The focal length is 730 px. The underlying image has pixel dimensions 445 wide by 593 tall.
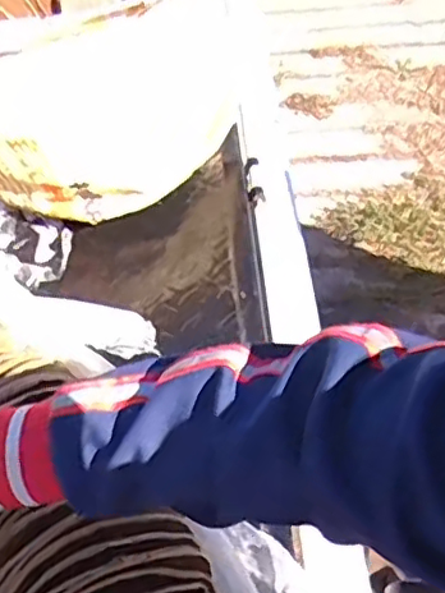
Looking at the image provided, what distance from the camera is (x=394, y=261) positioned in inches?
75.61

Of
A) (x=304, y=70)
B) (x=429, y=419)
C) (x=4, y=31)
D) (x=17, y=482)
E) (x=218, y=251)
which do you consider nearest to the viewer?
(x=429, y=419)

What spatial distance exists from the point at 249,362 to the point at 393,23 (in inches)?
102.16

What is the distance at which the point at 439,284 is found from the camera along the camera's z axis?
1.807 m

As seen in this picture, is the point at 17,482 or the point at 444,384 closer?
the point at 444,384

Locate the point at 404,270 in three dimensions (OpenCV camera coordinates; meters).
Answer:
(0.473, -0.063, 1.896)

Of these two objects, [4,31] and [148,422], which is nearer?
[148,422]

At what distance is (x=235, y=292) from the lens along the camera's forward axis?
0.842 m

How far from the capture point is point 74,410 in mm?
414

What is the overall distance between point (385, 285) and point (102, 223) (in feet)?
3.672

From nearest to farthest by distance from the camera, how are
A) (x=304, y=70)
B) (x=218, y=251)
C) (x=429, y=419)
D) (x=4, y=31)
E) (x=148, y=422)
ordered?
1. (x=429, y=419)
2. (x=148, y=422)
3. (x=4, y=31)
4. (x=218, y=251)
5. (x=304, y=70)

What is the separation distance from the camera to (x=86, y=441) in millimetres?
415

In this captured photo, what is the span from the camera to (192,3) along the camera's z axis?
907 millimetres

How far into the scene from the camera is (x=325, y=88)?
7.850 feet

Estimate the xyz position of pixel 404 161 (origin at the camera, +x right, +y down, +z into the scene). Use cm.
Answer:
(53.4, -38.8, 217.4)

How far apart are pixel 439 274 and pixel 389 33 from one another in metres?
1.159

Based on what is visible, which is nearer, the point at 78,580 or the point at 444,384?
the point at 444,384

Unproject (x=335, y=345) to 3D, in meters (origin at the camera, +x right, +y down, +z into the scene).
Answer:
(0.056, 0.025, 0.359)

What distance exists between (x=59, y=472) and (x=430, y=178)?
184.6 centimetres

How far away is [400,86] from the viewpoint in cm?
239.5

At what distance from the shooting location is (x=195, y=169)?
3.199 feet

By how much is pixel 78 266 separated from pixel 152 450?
520 millimetres

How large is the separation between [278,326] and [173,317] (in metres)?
0.652
